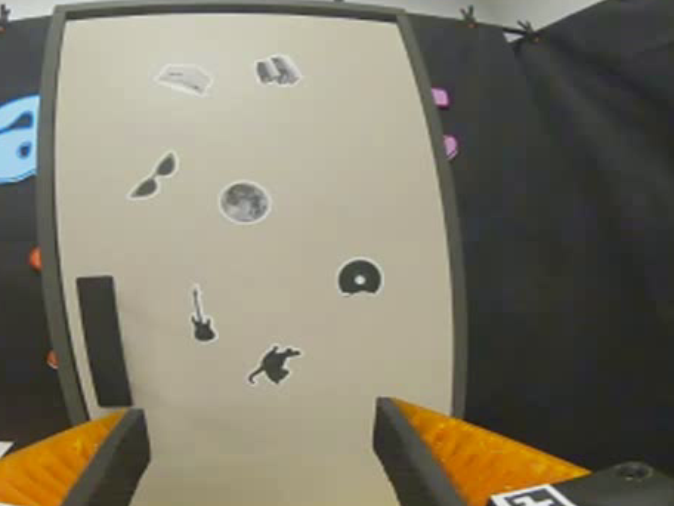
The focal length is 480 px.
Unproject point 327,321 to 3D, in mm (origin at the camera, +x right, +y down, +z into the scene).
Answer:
(-8, 72, 438)

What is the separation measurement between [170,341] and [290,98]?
0.277m

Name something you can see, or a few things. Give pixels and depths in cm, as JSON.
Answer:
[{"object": "tall cabinet", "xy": [249, 290], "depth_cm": 41.6}, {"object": "dark vertical handle", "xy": [101, 341], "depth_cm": 36.6}]

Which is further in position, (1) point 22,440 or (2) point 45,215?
(1) point 22,440

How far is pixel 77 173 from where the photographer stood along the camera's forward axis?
369mm

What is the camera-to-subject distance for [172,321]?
1.295 ft

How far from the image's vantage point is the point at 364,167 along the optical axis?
1.487 ft

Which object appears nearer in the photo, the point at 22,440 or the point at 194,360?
the point at 194,360

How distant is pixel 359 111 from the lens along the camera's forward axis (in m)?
0.456

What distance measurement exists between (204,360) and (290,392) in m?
0.087

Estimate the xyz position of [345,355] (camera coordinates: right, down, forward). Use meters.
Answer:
(0.010, 0.109, 0.443)

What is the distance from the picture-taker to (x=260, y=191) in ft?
1.384

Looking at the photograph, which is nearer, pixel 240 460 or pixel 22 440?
pixel 240 460

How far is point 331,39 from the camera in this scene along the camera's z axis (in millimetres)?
453

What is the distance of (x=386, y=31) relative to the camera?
475mm

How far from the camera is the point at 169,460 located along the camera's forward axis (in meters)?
0.402

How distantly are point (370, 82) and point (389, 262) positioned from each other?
0.207 metres

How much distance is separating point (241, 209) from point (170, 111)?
0.121 meters
